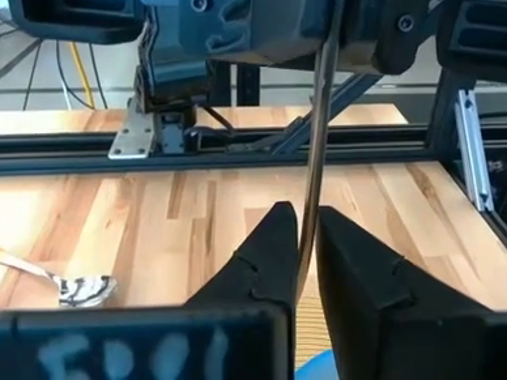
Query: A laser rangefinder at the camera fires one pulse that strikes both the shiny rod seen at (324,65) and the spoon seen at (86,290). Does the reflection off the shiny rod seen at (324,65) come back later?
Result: no
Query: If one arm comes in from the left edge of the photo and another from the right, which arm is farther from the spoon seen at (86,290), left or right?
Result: right
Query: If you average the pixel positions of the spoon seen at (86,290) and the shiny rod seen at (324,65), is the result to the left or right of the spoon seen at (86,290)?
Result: right
